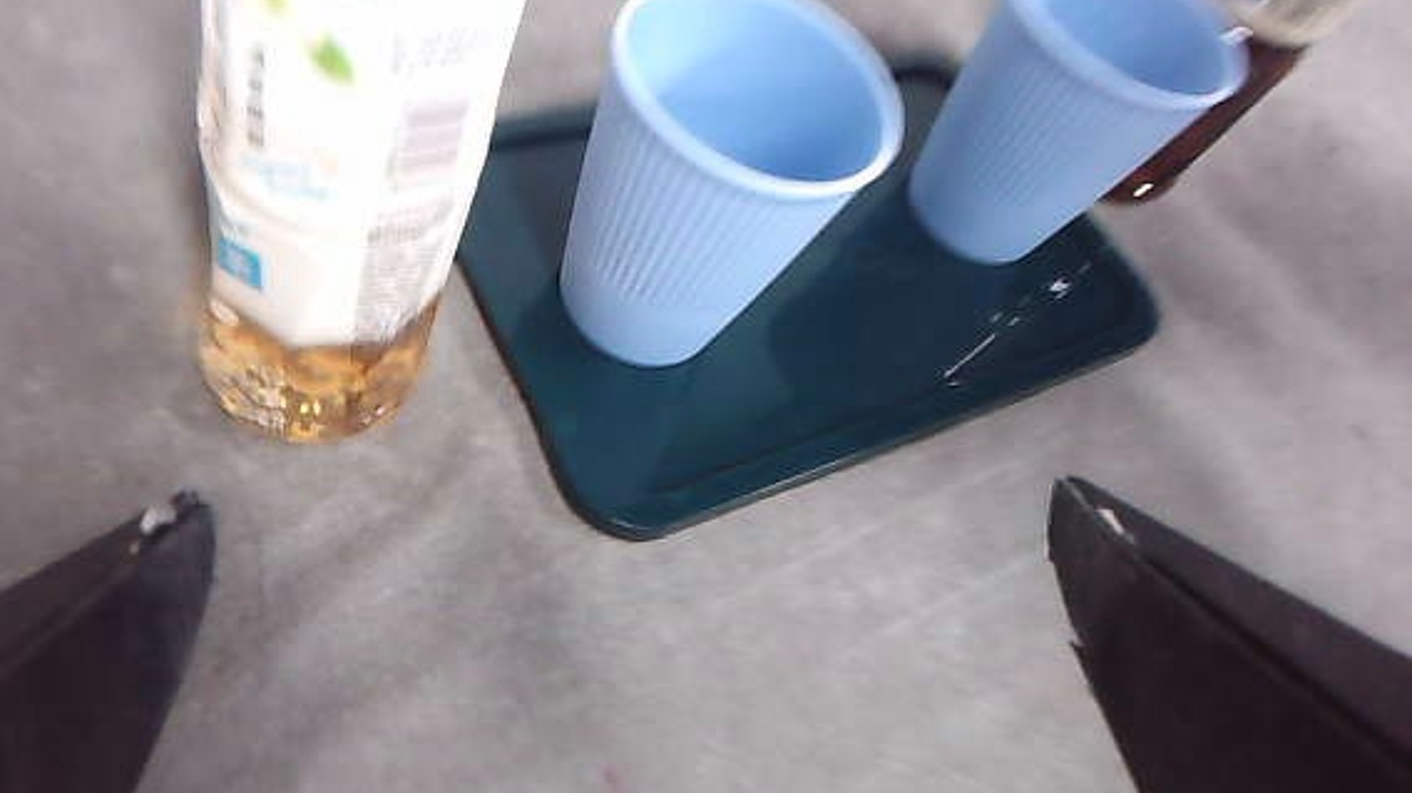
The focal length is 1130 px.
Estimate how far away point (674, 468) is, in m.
0.346
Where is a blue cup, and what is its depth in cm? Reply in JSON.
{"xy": [751, 110], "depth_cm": 35.2}
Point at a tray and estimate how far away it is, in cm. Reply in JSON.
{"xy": [883, 339], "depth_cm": 40.5}
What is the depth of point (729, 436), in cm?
36.0
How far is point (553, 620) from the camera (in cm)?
31.3
